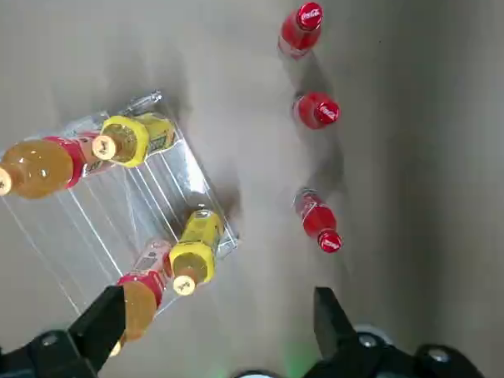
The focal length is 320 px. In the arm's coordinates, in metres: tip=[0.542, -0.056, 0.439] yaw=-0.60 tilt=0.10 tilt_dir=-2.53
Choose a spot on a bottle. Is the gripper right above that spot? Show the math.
Bottle: at (192, 256)
Going straight down, the gripper lands at: (246, 161)
Offset right in the picture ≈ -0.070 m
Offset up in the picture ≈ -0.105 m
Picture right, in the arm's axes = (cos(yaw), sin(yaw)) = (cos(-0.60), sin(-0.60)) = (0.825, -0.565)
Picture up, in the arm's axes = (-sin(yaw), cos(yaw)) = (0.565, 0.825)
Move = offset right · picture right + offset up · picture up = -0.070 · (0.825, -0.565) + (-0.105) · (0.565, 0.825) = (-0.117, -0.047) m
Target = tip + move = (0.542, -0.056) + (-0.117, -0.047) = (0.425, -0.103) m
Length of the move = √((-0.117)² + (-0.047)²) = 0.126 m
Lined up (within 0.02 m)? 0.126 ≥ 0.02, so no
